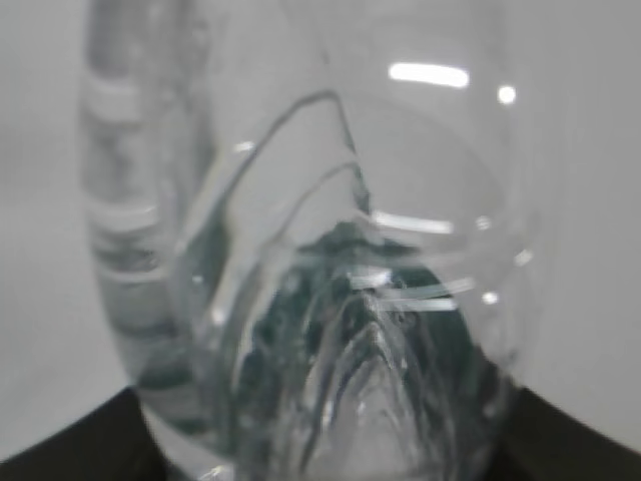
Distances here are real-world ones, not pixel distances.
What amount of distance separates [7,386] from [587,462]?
16.9cm

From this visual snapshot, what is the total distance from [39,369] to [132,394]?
0.375 ft

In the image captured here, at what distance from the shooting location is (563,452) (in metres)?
0.06

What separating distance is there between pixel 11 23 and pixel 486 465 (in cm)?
20.4

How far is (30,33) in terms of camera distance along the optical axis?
0.619ft

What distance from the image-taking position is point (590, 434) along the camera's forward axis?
6.8 centimetres

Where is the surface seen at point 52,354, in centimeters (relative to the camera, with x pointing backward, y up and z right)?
(-17.8, -4.7, -9.7)

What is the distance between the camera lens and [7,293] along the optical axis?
16.5 centimetres

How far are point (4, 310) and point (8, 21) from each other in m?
0.10

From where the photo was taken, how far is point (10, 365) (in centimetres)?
16.2

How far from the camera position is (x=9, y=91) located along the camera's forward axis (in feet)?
0.58

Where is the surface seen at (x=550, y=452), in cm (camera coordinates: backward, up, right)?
(-6.4, -3.0, 2.9)

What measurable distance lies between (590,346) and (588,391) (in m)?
0.03

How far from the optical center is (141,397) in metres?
0.08

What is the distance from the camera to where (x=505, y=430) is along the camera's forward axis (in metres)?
0.07

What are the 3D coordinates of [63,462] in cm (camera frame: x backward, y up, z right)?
(-6.2, -3.0, -3.3)

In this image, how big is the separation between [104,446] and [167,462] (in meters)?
0.01

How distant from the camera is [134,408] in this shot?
0.08m
